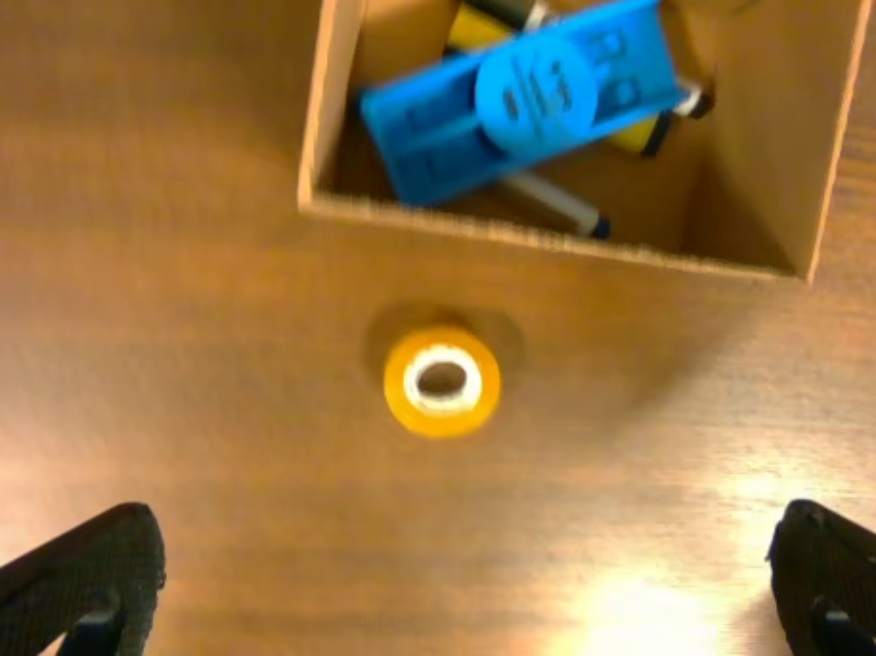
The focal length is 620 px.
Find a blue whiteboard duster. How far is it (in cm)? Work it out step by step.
Position in the image: (525, 100)
Edge pixels: (383, 155), (666, 48)
Size in the image = √((666 − 383)² + (155 − 48)²) = 303 px
Physical size ≈ 13.6 cm
Distance = focal length × physical size / size in the image = 620 × 13.6 / 303 = 27.8 cm
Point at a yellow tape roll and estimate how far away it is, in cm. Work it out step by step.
Position in the image: (440, 415)
Edge pixels: (385, 382), (500, 382)
Size in the image = 500 − 385 = 115 px
Physical size ≈ 5.7 cm
Distance = focal length × physical size / size in the image = 620 × 5.7 / 115 = 30.7 cm
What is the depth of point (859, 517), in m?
0.37
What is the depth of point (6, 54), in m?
0.28
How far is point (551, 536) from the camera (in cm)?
34.3
